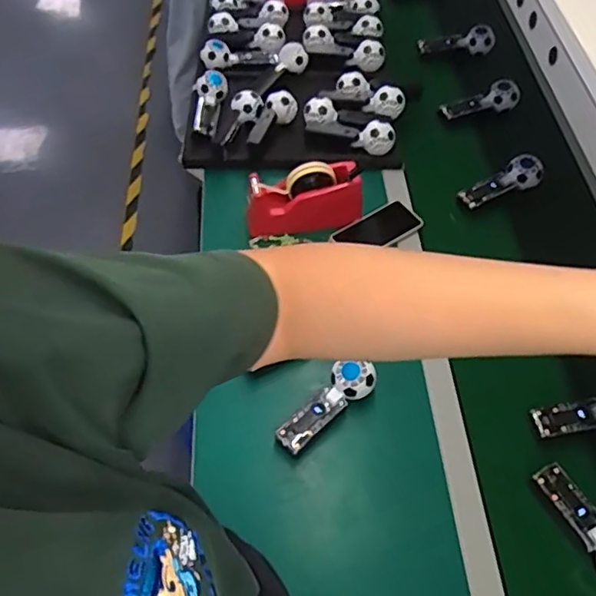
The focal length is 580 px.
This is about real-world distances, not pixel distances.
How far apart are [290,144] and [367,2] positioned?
523 mm

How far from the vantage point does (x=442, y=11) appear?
61.27 inches

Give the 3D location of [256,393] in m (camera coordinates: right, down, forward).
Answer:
(-0.063, 0.146, 0.885)

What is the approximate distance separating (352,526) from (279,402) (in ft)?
0.672

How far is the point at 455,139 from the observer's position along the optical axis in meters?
1.251

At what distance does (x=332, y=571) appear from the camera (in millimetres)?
747

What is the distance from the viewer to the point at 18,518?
0.200m

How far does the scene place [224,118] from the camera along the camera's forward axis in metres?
1.163

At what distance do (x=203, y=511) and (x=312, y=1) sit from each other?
1365mm

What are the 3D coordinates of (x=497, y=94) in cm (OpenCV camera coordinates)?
(43.2, -44.1, 125.8)

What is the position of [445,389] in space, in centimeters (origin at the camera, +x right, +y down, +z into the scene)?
(21.8, 13.4, 85.3)

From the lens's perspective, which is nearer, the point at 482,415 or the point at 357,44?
the point at 482,415

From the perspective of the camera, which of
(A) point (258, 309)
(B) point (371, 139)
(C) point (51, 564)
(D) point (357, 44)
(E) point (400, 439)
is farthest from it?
(D) point (357, 44)

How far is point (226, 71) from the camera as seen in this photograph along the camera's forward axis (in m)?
1.318

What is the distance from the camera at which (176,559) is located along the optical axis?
0.922ft

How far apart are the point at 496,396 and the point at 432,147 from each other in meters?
0.588

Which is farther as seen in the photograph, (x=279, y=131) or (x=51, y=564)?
(x=279, y=131)

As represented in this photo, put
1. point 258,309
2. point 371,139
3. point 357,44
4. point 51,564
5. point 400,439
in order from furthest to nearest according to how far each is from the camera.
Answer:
point 357,44
point 371,139
point 400,439
point 258,309
point 51,564

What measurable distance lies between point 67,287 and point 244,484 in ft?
1.925

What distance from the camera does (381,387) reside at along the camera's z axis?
850 millimetres

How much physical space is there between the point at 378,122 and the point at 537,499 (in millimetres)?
729

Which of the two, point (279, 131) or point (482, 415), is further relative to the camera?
point (279, 131)

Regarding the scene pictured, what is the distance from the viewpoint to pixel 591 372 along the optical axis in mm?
855
